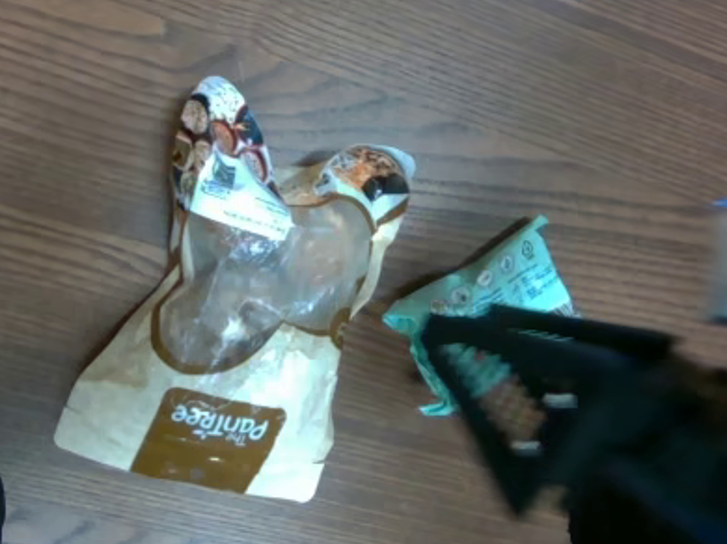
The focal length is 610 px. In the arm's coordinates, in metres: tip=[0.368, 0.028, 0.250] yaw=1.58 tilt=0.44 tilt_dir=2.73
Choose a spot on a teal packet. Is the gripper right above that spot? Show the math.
Teal packet: at (509, 278)
Spot straight below the gripper: (198, 321)
Gap right in the image ≈ 0.179 m
Gap up in the image ≈ 0.021 m
Image right, in the arm's axes = (cos(yaw), sin(yaw)) = (cos(1.58), sin(1.58)) = (-0.009, 1.000)
Image up, in the arm's axes = (-sin(yaw), cos(yaw)) = (-1.000, -0.009)
Move = gap right * image right + gap up * image up = 0.179 * (-0.009, 1.000) + 0.021 * (-1.000, -0.009) = (-0.023, 0.179) m
Goal = tip + move = (0.368, 0.028) + (-0.023, 0.179) = (0.345, 0.207) m
Length of the move = sqrt((-0.023)^2 + 0.179^2) = 0.180 m
Lined up (within 0.02 m)? 0.180 >= 0.02, so no
